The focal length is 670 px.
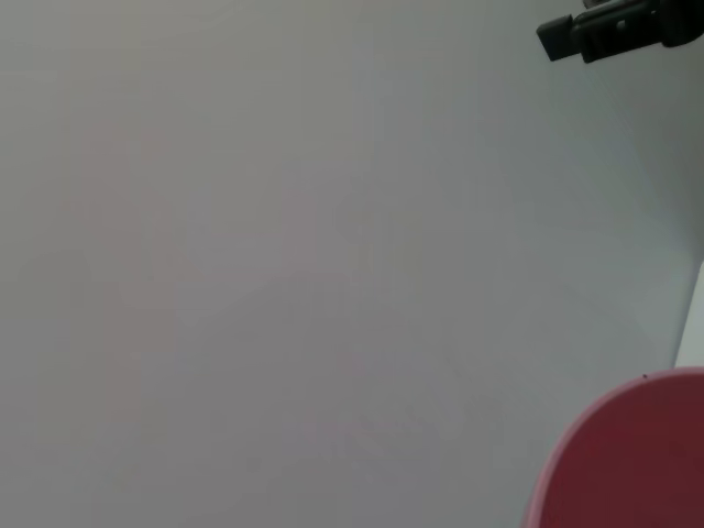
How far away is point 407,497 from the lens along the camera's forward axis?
1.405 feet

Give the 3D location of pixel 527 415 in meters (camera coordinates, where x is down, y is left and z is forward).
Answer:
(0.109, -0.135, 0.497)

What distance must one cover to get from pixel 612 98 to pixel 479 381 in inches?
15.31

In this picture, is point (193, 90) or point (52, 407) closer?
point (52, 407)

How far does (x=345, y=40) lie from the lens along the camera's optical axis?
1.805 feet

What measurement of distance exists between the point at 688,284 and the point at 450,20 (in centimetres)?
33.5

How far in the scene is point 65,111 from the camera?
410 mm

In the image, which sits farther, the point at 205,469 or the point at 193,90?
the point at 193,90

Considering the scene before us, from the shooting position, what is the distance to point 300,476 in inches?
15.88

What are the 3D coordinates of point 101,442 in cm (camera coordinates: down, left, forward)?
(9.3, 12.9, 35.9)

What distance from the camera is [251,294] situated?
431 millimetres

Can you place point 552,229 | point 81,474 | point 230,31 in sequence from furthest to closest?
1. point 552,229
2. point 230,31
3. point 81,474

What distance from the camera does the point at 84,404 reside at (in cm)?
36.1

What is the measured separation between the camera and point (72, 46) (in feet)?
1.393

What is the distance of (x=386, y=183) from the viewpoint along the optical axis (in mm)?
522

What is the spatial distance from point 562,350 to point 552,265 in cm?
7.7

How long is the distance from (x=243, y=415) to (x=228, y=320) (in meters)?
0.059

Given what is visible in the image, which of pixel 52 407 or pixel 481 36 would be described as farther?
pixel 481 36

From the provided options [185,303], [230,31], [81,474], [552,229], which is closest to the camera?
[81,474]

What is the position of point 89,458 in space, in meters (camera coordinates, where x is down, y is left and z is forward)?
(0.100, 0.133, 0.353)

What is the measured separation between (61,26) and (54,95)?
4.9 centimetres

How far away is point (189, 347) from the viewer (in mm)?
399

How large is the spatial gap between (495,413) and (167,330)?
0.241m
